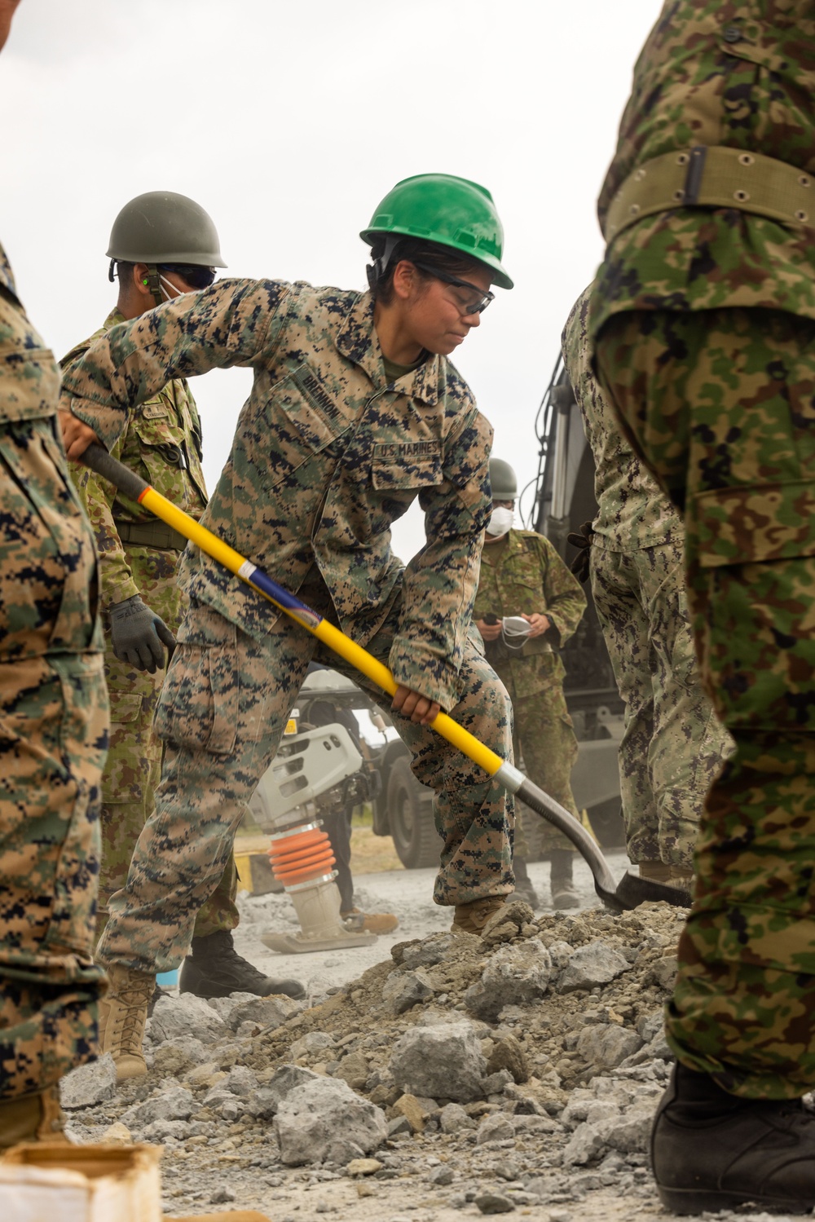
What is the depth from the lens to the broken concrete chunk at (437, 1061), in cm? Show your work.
Opposite edges: (389, 1062), (486, 1061)
Physical size across the view ≈ 21.5 cm
Apparent size = sqrt((486 - 389)^2 + (1062 - 1061)^2) = 97 px
Focal length ≈ 1310 px
Distance from the camera = focal length * physical size / apparent size = 1310 * 21.5 / 97 = 290.4 cm
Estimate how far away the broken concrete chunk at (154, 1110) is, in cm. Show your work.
Opposite edges: (123, 1124), (193, 1094)
Physical size across the view ≈ 18.0 cm
Apparent size = sqrt((193 - 123)^2 + (1124 - 1094)^2) = 76 px
Distance from the camera = focal length * physical size / apparent size = 1310 * 18.0 / 76 = 310.3 cm
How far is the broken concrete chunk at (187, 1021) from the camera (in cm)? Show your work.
Opposite edges: (148, 1023), (226, 1026)
Physical size across the view ≈ 24.6 cm
Apparent size = sqrt((226 - 148)^2 + (1026 - 1023)^2) = 78 px
Distance from the camera = focal length * physical size / apparent size = 1310 * 24.6 / 78 = 413.2 cm
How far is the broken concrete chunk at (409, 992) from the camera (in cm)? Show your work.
Opposite edges: (383, 1001), (429, 977)
Physical size across the view ≈ 14.5 cm
Apparent size = sqrt((429 - 383)^2 + (1001 - 977)^2) = 52 px
Distance from the camera = focal length * physical size / apparent size = 1310 * 14.5 / 52 = 365.3 cm
